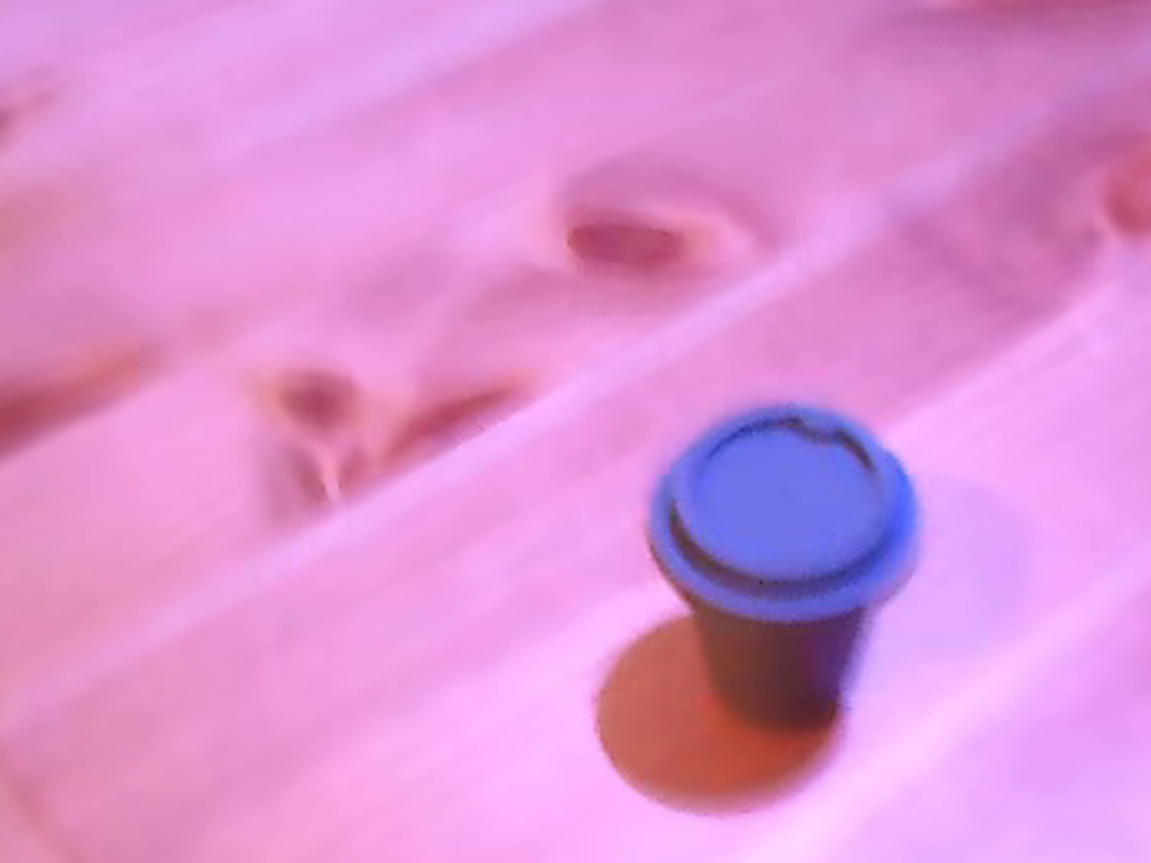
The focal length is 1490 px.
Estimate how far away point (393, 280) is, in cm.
28.4
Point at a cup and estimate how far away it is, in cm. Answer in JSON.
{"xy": [787, 509], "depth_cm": 19.7}
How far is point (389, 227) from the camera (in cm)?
29.3
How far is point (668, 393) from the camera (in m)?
0.267
